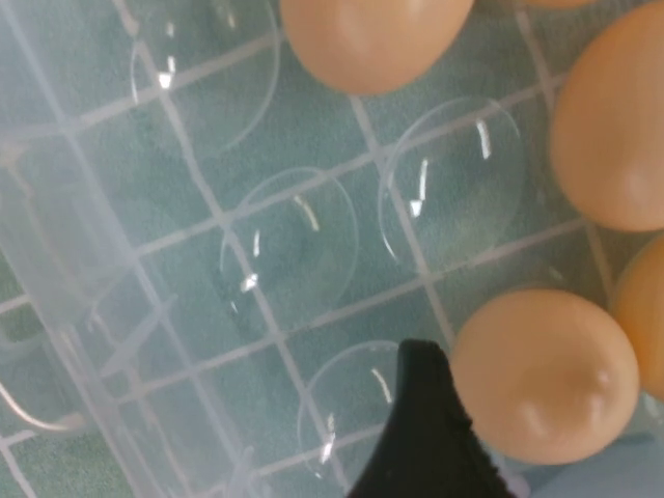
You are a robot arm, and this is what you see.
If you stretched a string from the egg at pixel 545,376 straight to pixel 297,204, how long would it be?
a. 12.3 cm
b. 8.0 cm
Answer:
b. 8.0 cm
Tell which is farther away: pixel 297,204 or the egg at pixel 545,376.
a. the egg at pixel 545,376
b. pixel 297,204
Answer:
b. pixel 297,204
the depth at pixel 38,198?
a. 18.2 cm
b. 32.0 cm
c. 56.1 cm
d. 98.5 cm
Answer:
a. 18.2 cm
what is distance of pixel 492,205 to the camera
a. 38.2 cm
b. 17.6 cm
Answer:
b. 17.6 cm
